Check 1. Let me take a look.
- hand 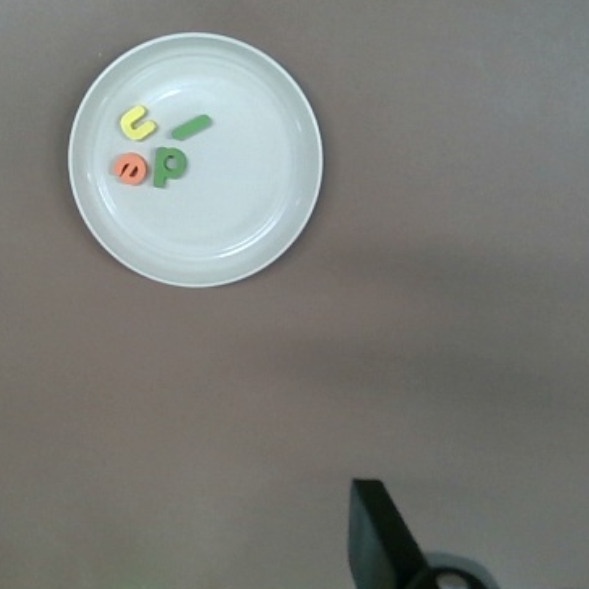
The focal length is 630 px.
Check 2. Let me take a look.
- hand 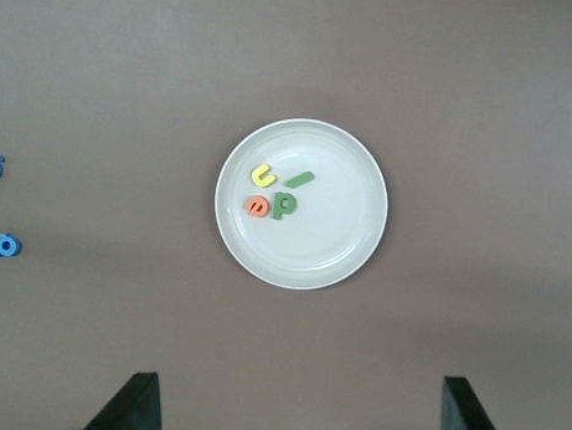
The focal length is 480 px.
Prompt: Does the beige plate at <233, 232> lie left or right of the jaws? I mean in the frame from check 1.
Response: right

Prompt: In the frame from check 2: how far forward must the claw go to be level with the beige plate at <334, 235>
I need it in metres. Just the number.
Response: 0.417

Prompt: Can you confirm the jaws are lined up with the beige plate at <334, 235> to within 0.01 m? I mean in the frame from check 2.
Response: no

